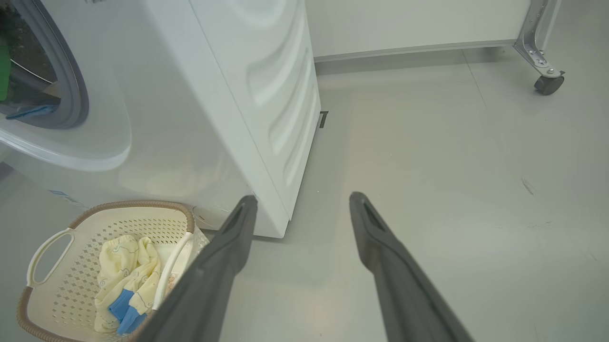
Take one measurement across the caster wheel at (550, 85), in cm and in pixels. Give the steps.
Real span: about 6.5 cm
Edge pixels: (534, 85), (560, 85)
Span in pixels = 560 - 534 = 26 px
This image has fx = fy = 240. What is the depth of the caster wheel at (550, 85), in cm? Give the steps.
Depth = focal length * real span / span in pixels = 240 * 6.5 / 26 = 60.0 cm
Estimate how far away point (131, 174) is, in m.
0.376
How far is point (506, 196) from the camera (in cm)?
46.6
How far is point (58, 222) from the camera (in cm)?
66.1
